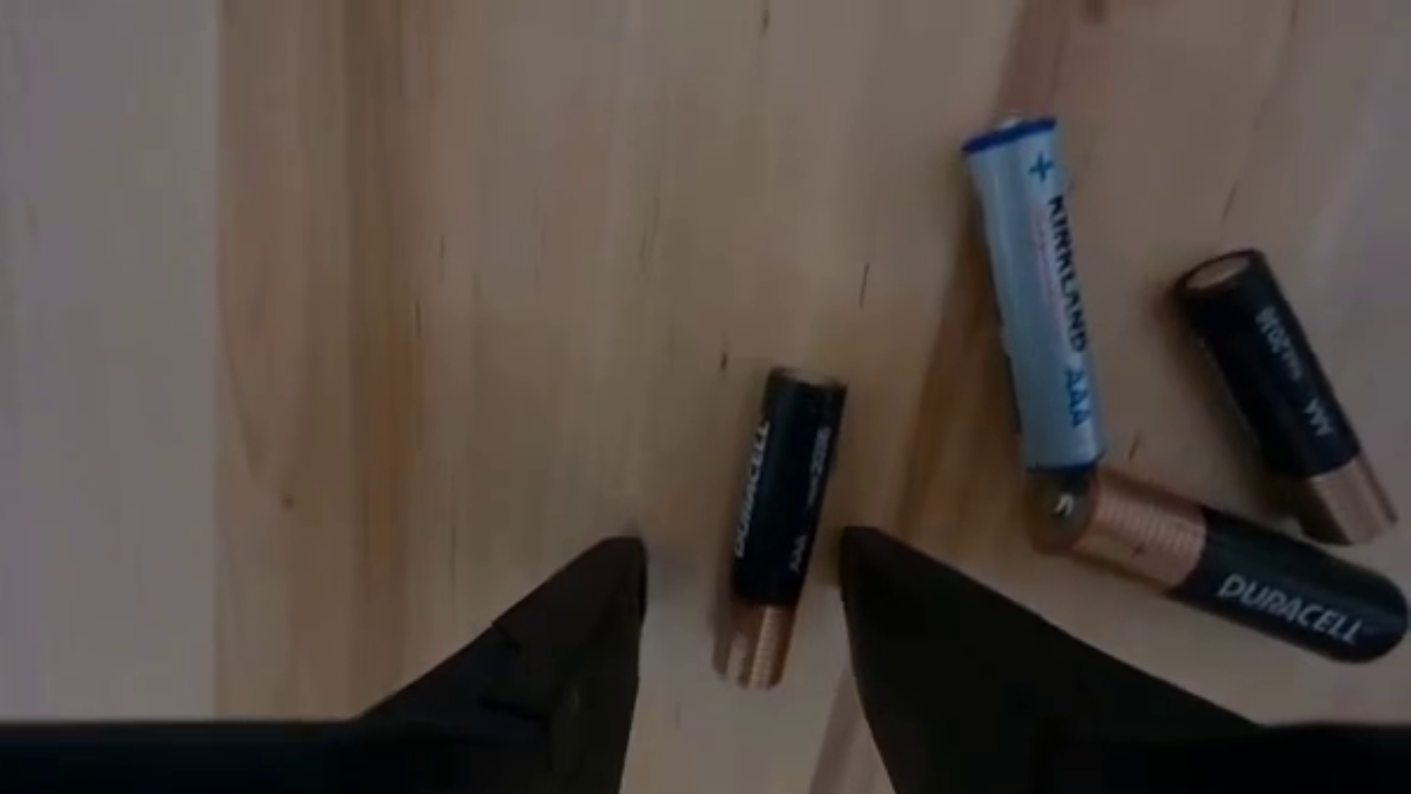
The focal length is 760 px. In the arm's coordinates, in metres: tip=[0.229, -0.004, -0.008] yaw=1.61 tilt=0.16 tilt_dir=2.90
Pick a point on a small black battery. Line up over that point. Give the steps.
Small black battery: pixel (782, 517)
Going straight down, the gripper lands at: (735, 563)
Error right in the image ~ 0.005 m
Error up in the image ~ 0.009 m
Image right, in the arm's axes = (cos(yaw), sin(yaw)) = (cos(1.61), sin(1.61)) = (-0.039, 0.999)
Image up, in the arm's axes = (-sin(yaw), cos(yaw)) = (-0.999, -0.039)
Move = error right * image right + error up * image up = 0.005 * (-0.039, 0.999) + 0.009 * (-0.999, -0.039) = (-0.009, 0.005) m
Target = tip + move = (0.229, -0.004) + (-0.009, 0.005) = (0.220, 0.001) m
Length of the move = sqrt((-0.009)**2 + 0.005**2) = 0.010 m
Lined up already (within 0.02 m)? 0.010 < 0.02, so yes
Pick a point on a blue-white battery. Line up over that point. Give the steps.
Blue-white battery: pixel (1045, 330)
Going straight down, the gripper lands at: (735, 563)
Error right in the image ~ 0.035 m
Error up in the image ~ 0.034 m
Image right, in the arm's axes = (cos(yaw), sin(yaw)) = (cos(1.61), sin(1.61)) = (-0.039, 0.999)
Image up, in the arm's axes = (-sin(yaw), cos(yaw)) = (-0.999, -0.039)
Move = error right * image right + error up * image up = 0.035 * (-0.039, 0.999) + 0.034 * (-0.999, -0.039) = (-0.035, 0.034) m
Target = tip + move = (0.229, -0.004) + (-0.035, 0.034) = (0.194, 0.030) m
Length of the move = sqrt((-0.035)**2 + 0.034**2) = 0.049 m
Lined up already (within 0.02 m)? 0.049 >= 0.02, so no
